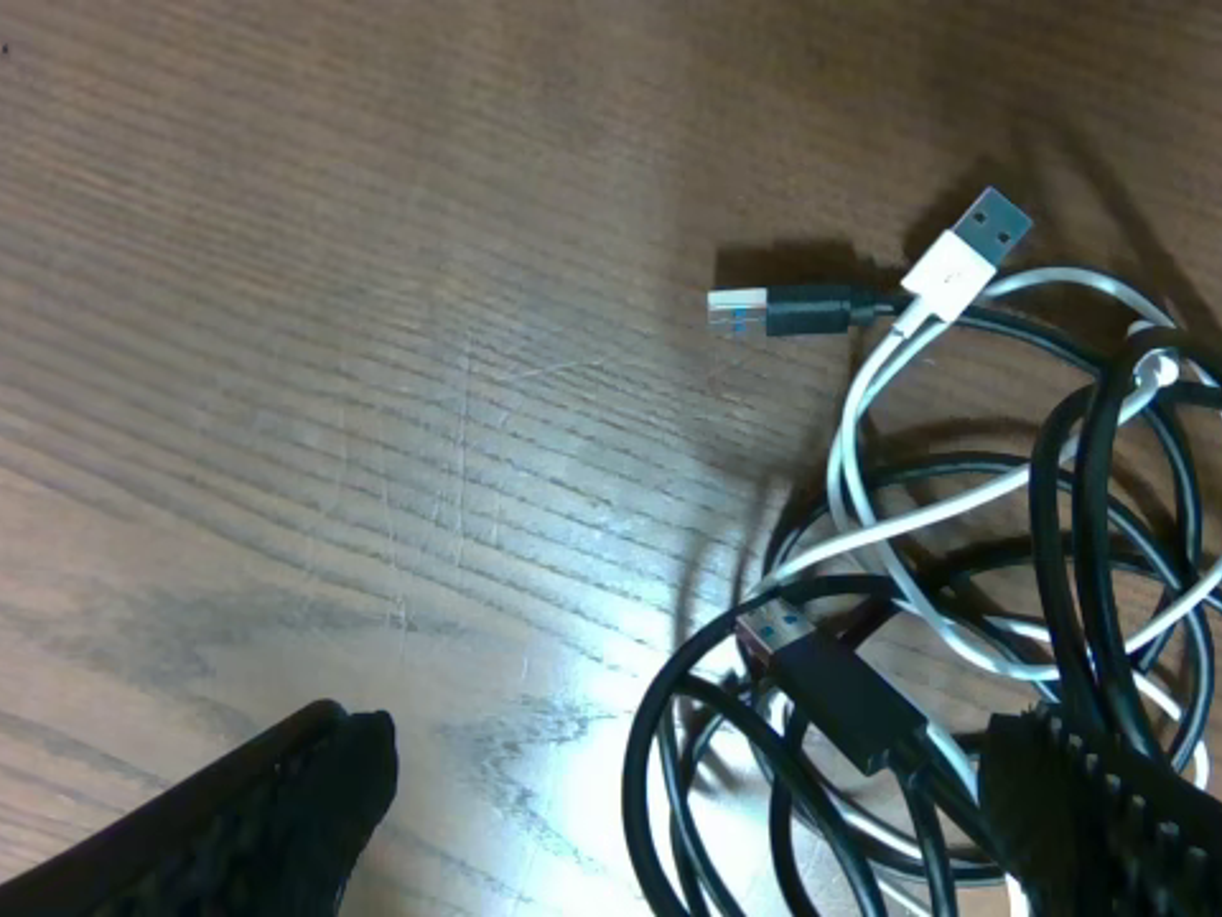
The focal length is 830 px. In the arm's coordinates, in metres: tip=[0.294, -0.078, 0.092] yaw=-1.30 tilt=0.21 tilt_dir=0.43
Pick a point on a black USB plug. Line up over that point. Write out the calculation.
Black USB plug: pixel (864, 714)
Spot straight below the gripper: (703, 495)
Offset right in the picture ≈ 0.029 m
Offset up in the picture ≈ -0.022 m
Picture right, in the arm's axes = (cos(yaw), sin(yaw)) = (cos(-1.30), sin(-1.30)) = (0.267, -0.964)
Picture up, in the arm's axes = (-sin(yaw), cos(yaw)) = (0.964, 0.267)
Move = offset right · picture right + offset up · picture up = 0.029 · (0.267, -0.964) + (-0.022) · (0.964, 0.267) = (-0.013, -0.034) m
Target = tip + move = (0.294, -0.078) + (-0.013, -0.034) = (0.281, -0.112) m
Length of the move = √((-0.013)² + (-0.034)²) = 0.036 m
Lined up before moving (within 0.02 m)? 0.036 ≥ 0.02, so no
